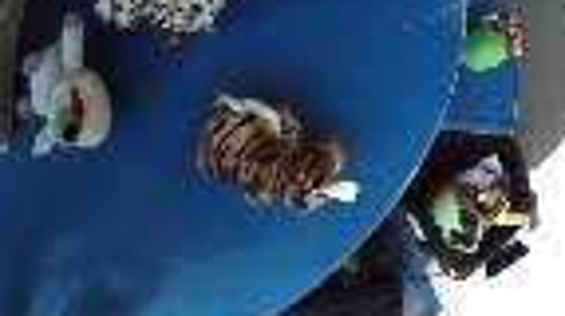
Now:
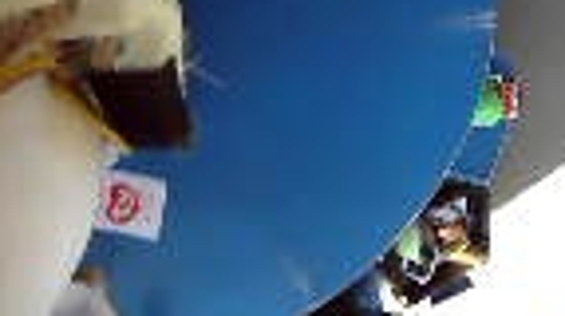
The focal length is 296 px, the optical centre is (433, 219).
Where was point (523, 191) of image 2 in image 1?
[562, 141]
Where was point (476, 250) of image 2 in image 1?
[520, 209]
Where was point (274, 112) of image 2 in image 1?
[243, 66]
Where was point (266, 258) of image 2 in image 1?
[265, 218]
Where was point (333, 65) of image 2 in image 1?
[293, 11]
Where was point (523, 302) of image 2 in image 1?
out of view
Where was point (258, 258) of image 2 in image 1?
[256, 219]
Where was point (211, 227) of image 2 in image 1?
[201, 192]
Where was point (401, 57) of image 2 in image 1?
out of view
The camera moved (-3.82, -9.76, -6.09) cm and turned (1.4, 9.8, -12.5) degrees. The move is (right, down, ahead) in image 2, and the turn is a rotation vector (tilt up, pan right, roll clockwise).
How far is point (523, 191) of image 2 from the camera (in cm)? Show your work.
Same point in image 1: (562, 141)
Lens distortion: too large to triangulate
Depth ≈ 215.0 cm
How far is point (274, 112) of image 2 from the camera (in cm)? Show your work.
Same point in image 1: (243, 66)
Lens distortion: too large to triangulate
Depth ≈ 31.8 cm
